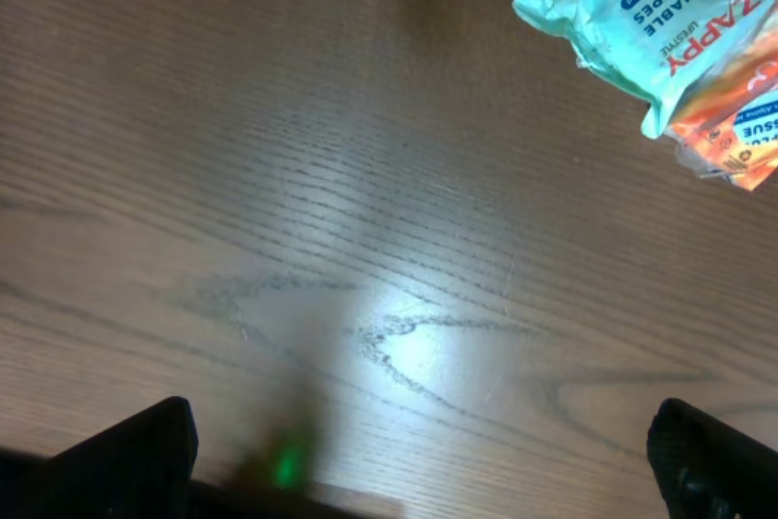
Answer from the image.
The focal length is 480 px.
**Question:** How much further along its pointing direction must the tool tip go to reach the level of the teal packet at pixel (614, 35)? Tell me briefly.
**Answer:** It's 12.5 centimeters.

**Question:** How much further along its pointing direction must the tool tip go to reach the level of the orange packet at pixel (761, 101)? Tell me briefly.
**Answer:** It's 12.4 centimeters.

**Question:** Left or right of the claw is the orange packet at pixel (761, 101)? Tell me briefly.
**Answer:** I'm going with right.

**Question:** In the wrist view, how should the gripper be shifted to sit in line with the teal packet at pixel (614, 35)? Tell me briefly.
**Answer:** Shift 7.3 centimeters right and 6.9 centimeters up.

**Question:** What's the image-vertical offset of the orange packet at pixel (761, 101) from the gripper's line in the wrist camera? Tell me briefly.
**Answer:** 4.6 centimeters up.

